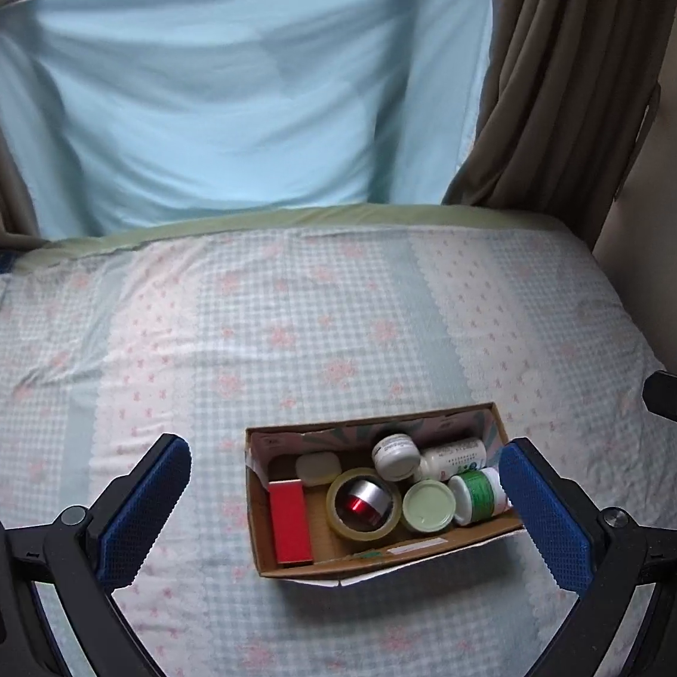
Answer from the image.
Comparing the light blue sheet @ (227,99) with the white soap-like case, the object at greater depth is the light blue sheet.
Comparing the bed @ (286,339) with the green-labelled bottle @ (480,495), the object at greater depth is the bed.
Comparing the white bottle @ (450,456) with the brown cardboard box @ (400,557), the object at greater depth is the white bottle.
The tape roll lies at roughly 40.3 cm from the camera.
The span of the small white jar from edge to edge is 5.7 cm.
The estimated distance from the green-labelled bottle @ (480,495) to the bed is 37.9 cm.
